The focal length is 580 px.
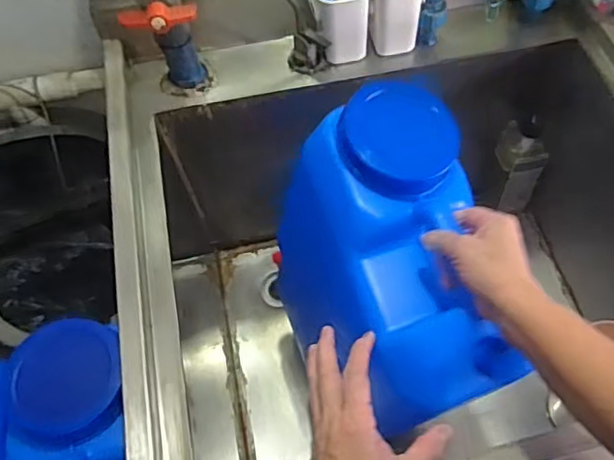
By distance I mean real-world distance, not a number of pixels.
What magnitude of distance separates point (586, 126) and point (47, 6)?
81.9 centimetres

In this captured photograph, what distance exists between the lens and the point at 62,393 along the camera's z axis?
0.637 metres

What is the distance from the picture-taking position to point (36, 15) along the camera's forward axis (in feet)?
2.896

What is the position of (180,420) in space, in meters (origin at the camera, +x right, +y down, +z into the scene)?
(-0.122, 0.189, 0.599)

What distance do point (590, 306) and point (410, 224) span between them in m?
0.647

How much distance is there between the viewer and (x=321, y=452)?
17.97 inches

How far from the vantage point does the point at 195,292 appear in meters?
1.188

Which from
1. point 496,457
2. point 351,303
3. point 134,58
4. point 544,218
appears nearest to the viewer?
point 496,457

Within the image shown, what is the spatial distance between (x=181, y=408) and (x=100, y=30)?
1.755 ft

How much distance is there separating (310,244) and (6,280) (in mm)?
680

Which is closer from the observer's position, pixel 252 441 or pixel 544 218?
pixel 252 441

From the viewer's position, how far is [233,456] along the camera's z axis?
37.83 inches

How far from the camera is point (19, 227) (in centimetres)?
109.5

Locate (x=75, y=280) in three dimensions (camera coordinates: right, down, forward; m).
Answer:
(-0.432, 0.097, 1.177)

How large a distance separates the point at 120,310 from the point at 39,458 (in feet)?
0.541

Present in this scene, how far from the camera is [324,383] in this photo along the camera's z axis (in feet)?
1.601

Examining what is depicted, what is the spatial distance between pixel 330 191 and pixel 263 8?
39.2 centimetres

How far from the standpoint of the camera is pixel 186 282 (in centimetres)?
118.8

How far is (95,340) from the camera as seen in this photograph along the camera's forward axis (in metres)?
0.649

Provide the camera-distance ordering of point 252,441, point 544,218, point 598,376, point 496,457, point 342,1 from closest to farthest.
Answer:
point 598,376 < point 496,457 < point 342,1 < point 252,441 < point 544,218

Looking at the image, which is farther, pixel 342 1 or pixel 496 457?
pixel 342 1

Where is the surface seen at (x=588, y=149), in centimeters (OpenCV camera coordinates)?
(46.3, -13.2, 91.1)
